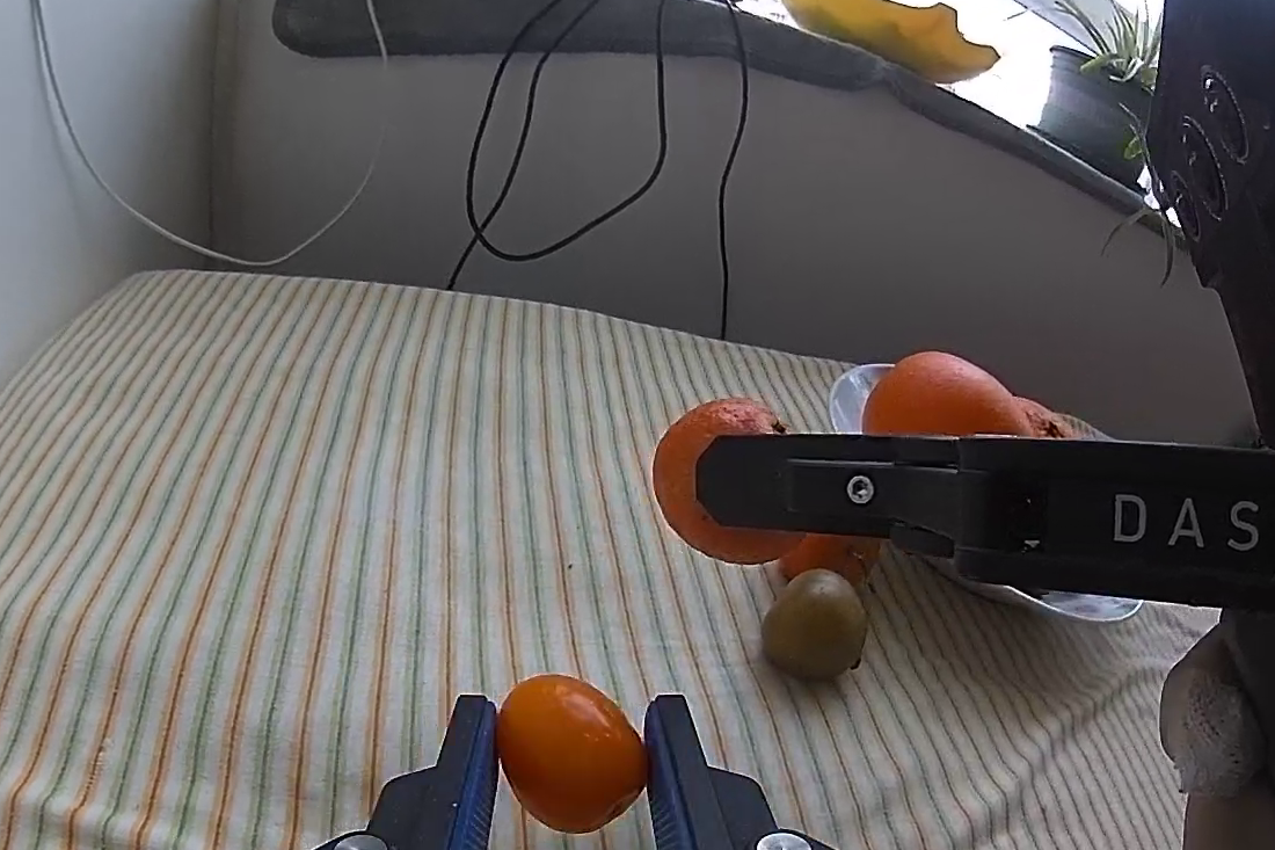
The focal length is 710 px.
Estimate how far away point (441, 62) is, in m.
0.39
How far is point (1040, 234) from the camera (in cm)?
48.2
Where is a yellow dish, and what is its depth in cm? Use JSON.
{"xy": [888, 24], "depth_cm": 38.9}
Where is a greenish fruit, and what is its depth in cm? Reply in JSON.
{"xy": [815, 624], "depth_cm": 20.4}
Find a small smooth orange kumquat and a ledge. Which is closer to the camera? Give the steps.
Small smooth orange kumquat: at (572, 752), depth: about 11.0 cm
Ledge: at (597, 23), depth: about 38.0 cm
Comparison: 11.0 < 38.0
Answer: small smooth orange kumquat
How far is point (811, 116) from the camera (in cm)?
42.7
